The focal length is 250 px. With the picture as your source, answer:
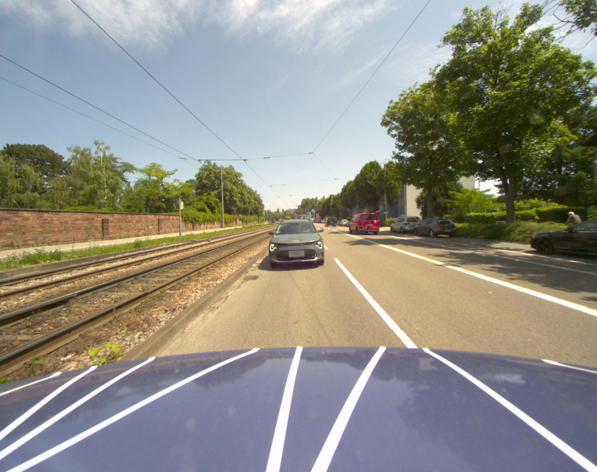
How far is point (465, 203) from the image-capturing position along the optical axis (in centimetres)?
2540

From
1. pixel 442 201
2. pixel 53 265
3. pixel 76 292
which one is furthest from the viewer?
pixel 442 201

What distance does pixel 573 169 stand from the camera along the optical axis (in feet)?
99.1

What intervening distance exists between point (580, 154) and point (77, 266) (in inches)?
1785

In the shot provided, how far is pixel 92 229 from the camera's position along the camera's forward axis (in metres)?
17.0

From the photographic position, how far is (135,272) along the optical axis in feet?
28.1

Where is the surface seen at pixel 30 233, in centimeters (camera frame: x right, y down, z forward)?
(-1424, -13, 1318)

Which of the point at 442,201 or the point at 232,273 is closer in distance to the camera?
the point at 232,273

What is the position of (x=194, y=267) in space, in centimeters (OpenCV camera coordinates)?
(-388, 116, 928)

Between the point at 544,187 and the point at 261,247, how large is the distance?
129 ft

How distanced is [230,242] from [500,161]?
62.0 ft

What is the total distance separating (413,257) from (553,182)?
3291cm

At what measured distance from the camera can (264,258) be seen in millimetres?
11339

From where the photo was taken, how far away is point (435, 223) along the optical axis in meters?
18.3

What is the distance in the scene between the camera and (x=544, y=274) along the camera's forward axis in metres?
6.86

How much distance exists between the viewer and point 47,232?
14.0 meters

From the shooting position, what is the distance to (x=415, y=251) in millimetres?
11380

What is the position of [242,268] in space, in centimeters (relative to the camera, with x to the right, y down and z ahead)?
(-194, 109, 857)

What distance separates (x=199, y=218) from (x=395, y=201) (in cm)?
3156

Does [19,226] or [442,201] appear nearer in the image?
[19,226]

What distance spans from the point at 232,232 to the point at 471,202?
2637cm

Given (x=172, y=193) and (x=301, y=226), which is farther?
(x=172, y=193)

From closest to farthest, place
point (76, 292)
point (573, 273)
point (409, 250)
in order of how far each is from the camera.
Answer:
1. point (76, 292)
2. point (573, 273)
3. point (409, 250)
